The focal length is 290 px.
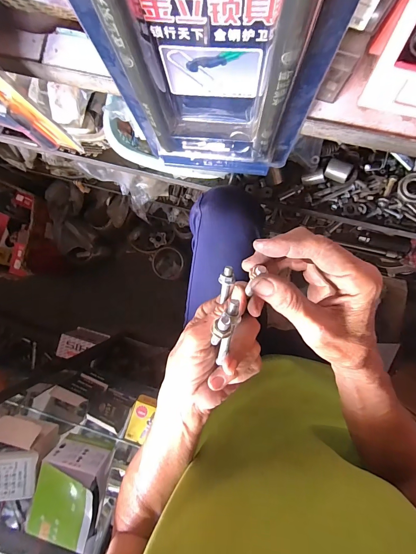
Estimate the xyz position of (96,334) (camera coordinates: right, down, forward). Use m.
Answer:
(-0.430, 0.223, 1.135)

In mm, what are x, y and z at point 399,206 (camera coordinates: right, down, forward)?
(316, -118, 490)

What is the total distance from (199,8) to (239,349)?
220mm

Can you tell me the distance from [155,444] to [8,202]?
1152mm

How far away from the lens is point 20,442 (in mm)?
539

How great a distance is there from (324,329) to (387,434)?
0.168 meters

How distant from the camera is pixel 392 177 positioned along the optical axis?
477 mm

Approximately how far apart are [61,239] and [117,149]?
0.780 m

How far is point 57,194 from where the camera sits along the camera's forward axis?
0.971m

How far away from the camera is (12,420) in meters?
0.560

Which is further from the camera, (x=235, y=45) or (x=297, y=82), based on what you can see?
(x=297, y=82)

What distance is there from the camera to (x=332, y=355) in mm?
221

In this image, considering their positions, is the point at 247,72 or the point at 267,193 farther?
the point at 267,193

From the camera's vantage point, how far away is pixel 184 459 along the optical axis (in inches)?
11.90

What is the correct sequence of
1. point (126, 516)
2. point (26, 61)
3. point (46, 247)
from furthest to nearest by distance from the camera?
point (46, 247)
point (126, 516)
point (26, 61)

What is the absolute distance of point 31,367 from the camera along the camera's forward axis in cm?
117.2

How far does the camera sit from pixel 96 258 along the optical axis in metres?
1.216

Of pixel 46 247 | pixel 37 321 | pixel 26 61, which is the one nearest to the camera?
pixel 26 61

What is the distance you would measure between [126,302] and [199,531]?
3.538ft

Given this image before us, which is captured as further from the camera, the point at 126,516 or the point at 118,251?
the point at 118,251

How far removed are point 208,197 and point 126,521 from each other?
1.253ft

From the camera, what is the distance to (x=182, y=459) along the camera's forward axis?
0.301 m

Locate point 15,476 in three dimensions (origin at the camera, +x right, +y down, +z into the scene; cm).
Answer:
(-35.7, 37.0, 54.7)
